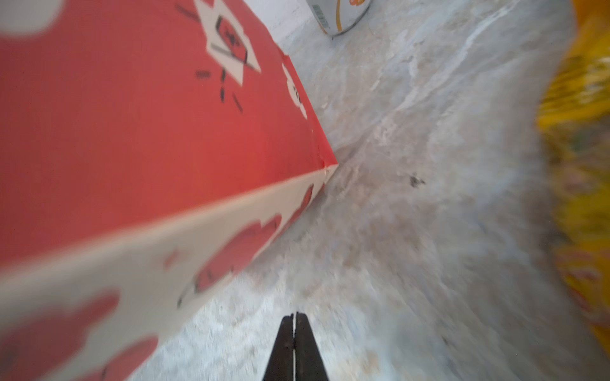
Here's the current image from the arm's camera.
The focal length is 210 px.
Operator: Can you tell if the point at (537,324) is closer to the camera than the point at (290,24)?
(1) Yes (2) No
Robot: 1
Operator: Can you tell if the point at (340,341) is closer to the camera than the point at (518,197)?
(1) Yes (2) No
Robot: 2
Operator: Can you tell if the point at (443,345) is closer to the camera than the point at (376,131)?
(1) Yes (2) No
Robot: 1
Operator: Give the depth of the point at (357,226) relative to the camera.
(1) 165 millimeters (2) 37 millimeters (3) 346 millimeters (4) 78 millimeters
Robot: 1
